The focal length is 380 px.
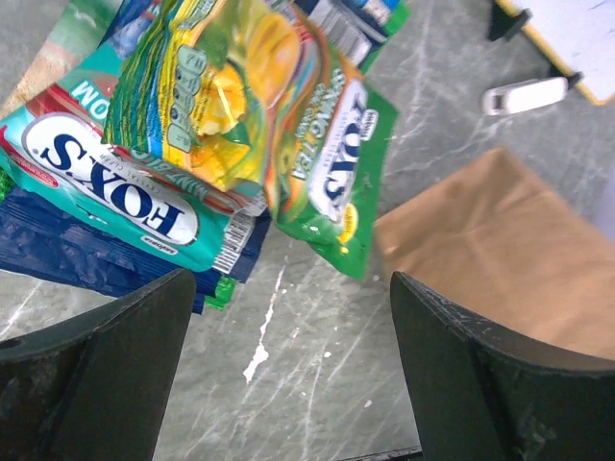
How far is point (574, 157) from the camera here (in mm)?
576

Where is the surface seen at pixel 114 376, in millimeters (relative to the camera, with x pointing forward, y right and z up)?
(87, -45, -34)

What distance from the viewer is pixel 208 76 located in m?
0.150

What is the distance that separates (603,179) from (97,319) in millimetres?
810

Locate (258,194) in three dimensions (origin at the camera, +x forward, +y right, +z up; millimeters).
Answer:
(265, -33, 27)

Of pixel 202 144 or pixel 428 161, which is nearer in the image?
pixel 202 144

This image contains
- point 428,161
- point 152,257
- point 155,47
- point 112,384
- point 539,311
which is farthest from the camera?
point 428,161

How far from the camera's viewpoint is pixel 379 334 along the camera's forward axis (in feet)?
1.398

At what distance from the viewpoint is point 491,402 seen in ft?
0.242

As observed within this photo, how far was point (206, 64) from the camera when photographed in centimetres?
14.9

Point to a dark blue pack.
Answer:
[67,255]

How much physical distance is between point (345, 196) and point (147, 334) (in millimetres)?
149

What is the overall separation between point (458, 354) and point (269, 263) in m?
0.250

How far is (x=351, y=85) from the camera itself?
0.749ft

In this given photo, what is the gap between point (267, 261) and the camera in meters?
0.327

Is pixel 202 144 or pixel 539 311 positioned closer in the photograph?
pixel 202 144

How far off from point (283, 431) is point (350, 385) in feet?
0.287

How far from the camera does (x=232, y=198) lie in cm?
25.0
